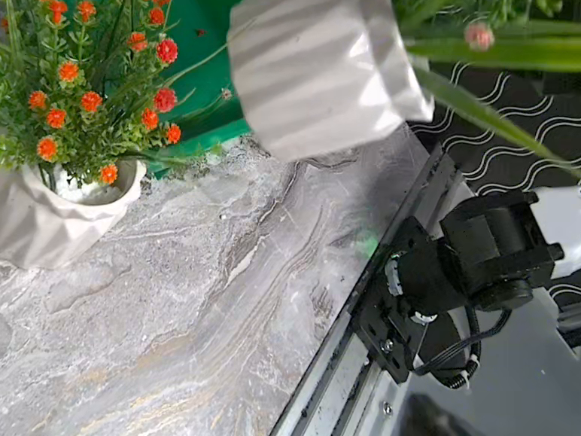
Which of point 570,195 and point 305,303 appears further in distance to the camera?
point 570,195

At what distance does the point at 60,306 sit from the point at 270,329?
179mm

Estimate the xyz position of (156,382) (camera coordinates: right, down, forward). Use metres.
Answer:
(-0.092, 0.102, 0.345)

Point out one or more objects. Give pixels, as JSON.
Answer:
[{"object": "pot", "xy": [324, 60]}]

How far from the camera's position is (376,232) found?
1.961 feet

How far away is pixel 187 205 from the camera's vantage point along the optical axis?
418 mm

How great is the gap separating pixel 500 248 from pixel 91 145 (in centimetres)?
38.7

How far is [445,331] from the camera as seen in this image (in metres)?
0.55

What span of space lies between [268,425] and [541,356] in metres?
0.50

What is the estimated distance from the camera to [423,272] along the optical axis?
0.54 meters

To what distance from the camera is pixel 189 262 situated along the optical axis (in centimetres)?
39.9

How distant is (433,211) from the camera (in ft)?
2.31

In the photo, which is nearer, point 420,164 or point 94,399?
point 94,399

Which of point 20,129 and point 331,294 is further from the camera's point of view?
point 331,294

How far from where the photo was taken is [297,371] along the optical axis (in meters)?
0.44

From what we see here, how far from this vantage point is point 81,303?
0.33 metres

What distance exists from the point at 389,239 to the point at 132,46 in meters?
0.44

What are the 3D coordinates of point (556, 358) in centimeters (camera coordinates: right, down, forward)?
(35.1, 17.0, 79.7)
